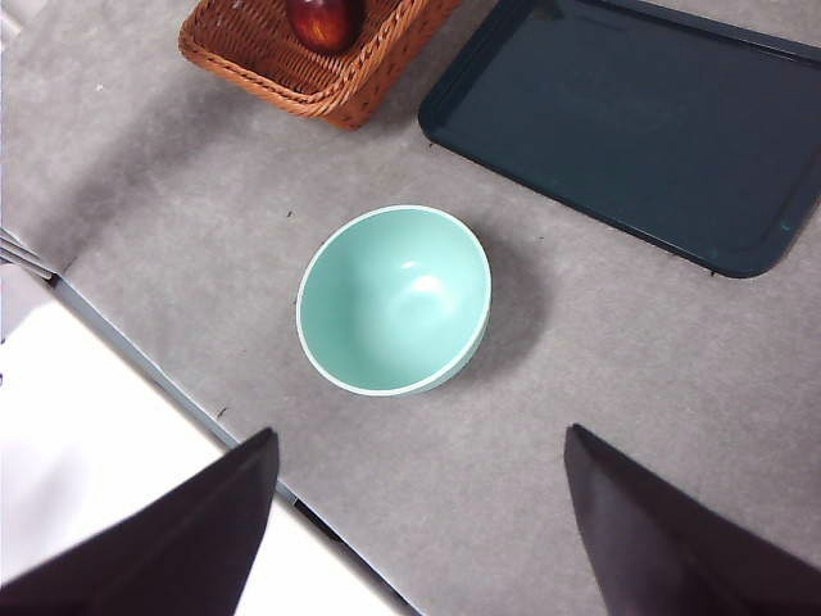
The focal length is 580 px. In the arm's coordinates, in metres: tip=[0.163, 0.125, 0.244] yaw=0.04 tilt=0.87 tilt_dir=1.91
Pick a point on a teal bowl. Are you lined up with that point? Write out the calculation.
Teal bowl: pixel (394, 291)
Where the gripper would land if lowered vertically: (555, 534)
Gap right in the image ≈ -0.089 m
Gap up in the image ≈ 0.151 m
Image right, in the arm's axes = (cos(yaw), sin(yaw)) = (cos(0.04), sin(0.04)) = (0.999, 0.040)
Image up, in the arm's axes = (-sin(yaw), cos(yaw)) = (-0.040, 0.999)
Move = gap right · image right + gap up · image up = -0.089 · (0.999, 0.040) + 0.151 · (-0.040, 0.999) = (-0.095, 0.147) m
Target = tip + move = (0.163, 0.125) + (-0.095, 0.147) = (0.068, 0.272) m
Length of the move = √((-0.095)² + 0.147²) = 0.175 m
Lined up (within 0.02 m)? 0.175 ≥ 0.02, so no
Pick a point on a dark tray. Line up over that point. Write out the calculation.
Dark tray: pixel (668, 122)
Where the gripper would land if lowered vertically: (555, 534)
Gap right in the image ≈ 0.098 m
Gap up in the image ≈ 0.250 m
Image right, in the arm's axes = (cos(yaw), sin(yaw)) = (cos(0.04), sin(0.04)) = (0.999, 0.040)
Image up, in the arm's axes = (-sin(yaw), cos(yaw)) = (-0.040, 0.999)
Move = gap right · image right + gap up · image up = 0.098 · (0.999, 0.040) + 0.250 · (-0.040, 0.999) = (0.088, 0.254) m
Target = tip + move = (0.163, 0.125) + (0.088, 0.254) = (0.251, 0.379) m
Length of the move = √(0.088² + 0.254²) = 0.269 m
Lined up before moving (within 0.02 m)? 0.269 ≥ 0.02, so no
